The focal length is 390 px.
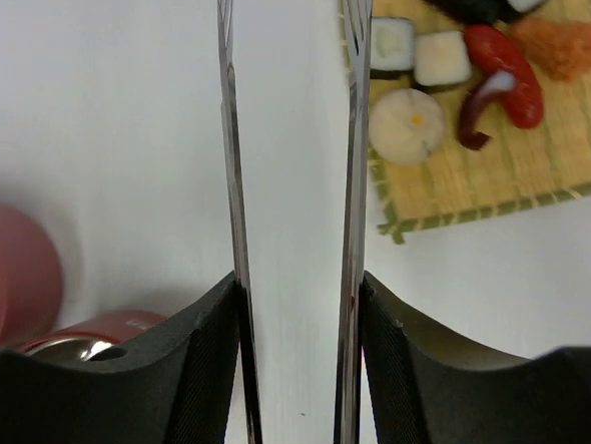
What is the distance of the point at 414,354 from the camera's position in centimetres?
7.3

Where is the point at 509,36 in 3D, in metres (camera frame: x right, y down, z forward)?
(0.173, -0.150, 0.312)

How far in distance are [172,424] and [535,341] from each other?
344 millimetres

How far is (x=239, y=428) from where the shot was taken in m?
0.332

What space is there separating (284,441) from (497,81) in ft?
1.105

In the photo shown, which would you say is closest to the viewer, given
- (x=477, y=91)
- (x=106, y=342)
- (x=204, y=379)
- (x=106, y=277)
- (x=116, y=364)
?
(x=116, y=364)

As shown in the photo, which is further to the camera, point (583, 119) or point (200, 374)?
point (583, 119)

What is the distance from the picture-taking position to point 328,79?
0.331 metres

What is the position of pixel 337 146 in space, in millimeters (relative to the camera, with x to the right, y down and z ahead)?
(35, -63, 330)

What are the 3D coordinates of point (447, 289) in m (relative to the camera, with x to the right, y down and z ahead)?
(0.127, 0.056, 0.325)

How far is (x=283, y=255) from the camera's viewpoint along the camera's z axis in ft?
1.089

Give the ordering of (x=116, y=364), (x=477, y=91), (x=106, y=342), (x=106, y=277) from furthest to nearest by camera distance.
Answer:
(x=106, y=277)
(x=477, y=91)
(x=106, y=342)
(x=116, y=364)

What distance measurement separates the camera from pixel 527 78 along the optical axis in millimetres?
294

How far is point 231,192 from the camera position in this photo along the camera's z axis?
0.335 metres

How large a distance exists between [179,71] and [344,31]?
0.474 feet

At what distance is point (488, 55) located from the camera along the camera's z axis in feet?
0.989

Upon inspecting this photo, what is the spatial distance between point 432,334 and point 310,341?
255mm

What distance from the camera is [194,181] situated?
33.7 cm

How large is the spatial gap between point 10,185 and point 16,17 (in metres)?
0.148

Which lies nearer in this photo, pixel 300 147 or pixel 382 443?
pixel 382 443

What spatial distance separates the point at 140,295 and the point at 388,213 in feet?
0.721

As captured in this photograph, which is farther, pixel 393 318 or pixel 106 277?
pixel 106 277

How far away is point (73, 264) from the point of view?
342 mm
